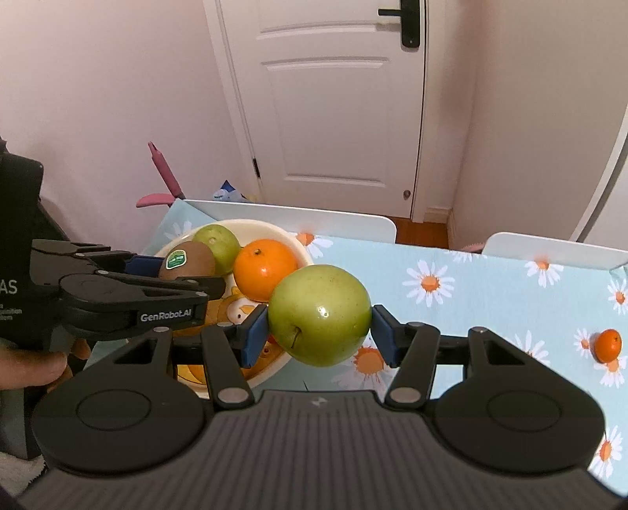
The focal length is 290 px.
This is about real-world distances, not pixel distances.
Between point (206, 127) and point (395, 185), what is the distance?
34.22 inches

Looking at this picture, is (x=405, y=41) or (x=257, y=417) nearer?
(x=257, y=417)

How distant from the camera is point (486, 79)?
724 millimetres

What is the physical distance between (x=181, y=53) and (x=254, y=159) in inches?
25.79

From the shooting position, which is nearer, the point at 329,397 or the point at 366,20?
the point at 329,397

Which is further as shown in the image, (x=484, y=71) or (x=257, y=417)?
(x=484, y=71)

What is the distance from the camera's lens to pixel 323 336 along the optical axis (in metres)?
0.119

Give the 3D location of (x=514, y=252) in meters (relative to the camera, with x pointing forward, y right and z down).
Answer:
(0.280, 0.225, 0.012)

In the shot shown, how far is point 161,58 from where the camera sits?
2.392 ft

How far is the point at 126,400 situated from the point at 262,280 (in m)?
0.209

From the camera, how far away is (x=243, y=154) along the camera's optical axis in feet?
4.469

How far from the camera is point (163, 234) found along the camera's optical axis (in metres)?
0.320

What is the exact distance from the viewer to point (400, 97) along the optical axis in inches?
39.00

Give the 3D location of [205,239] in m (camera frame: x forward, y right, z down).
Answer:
(0.284, -0.114, -0.002)

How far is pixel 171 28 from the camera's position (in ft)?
2.357

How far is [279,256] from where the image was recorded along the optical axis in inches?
10.39

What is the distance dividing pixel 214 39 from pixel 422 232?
50.91 inches

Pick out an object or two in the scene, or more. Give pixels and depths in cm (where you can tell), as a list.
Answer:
- table (491, 283): 27.2 cm
- kiwi (187, 265): 20.9 cm
- big green apple (320, 314): 12.0 cm
- small orange fruit (607, 344)
